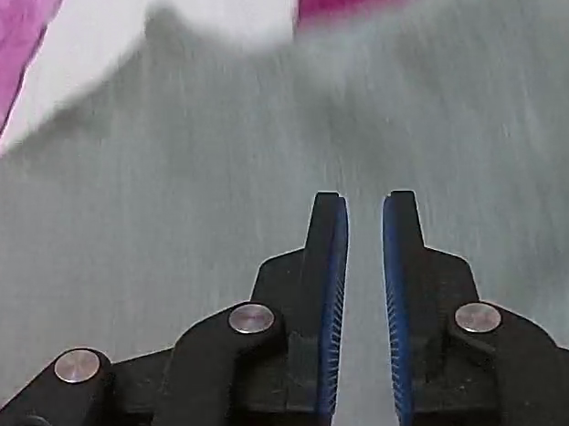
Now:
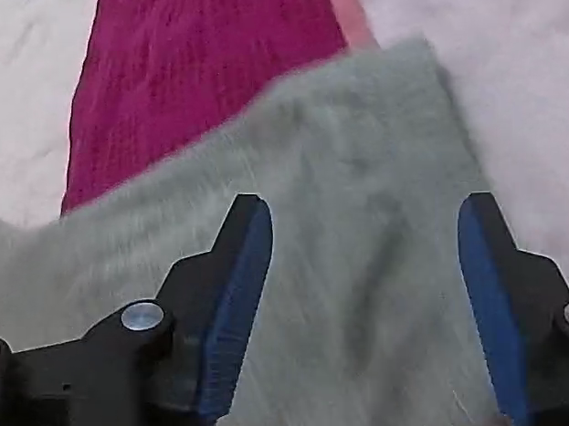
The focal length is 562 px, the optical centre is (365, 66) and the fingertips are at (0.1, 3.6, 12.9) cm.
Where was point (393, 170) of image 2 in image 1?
out of view
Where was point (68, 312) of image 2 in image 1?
[305, 131]
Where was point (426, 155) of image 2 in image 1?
out of view
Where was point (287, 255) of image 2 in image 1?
out of view
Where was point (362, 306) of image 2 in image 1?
out of view
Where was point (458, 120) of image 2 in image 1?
out of view
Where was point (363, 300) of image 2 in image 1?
out of view
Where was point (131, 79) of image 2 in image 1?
out of view
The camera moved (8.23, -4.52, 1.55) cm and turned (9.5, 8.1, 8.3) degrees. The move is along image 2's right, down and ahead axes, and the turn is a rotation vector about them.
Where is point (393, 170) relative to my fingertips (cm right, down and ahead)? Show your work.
Same point in image 1: out of view, so can't triangulate
Depth ≈ 16.5 cm
Right of the camera = (x - centre x) * depth / focal length = (393 - 365) * 16.5 / 562 = 0.8 cm
Down from the camera = (y - centre y) * depth / focal length = (170 - 66) * 16.5 / 562 = 3.1 cm
Offset = (right, down, depth) - fingertips = (0.8, 3.1, 16.5) - (0.1, 3.6, 12.9) = (0.7, -0.5, 3.6) cm
Between the fingers? no
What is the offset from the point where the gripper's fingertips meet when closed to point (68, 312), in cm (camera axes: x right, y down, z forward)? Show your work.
Same point in image 1: (305, 131)
Lens distortion: too large to triangulate
Depth ≈ 19.8 cm
Right of the camera ≈ -12.7 cm
Down from the camera ≈ 10.5 cm
Offset = (right, down, depth) - fingertips = (-12.7, 10.5, 19.8) - (0.1, 3.6, 12.9) = (-12.8, 6.9, 6.9) cm
Between the fingers? no
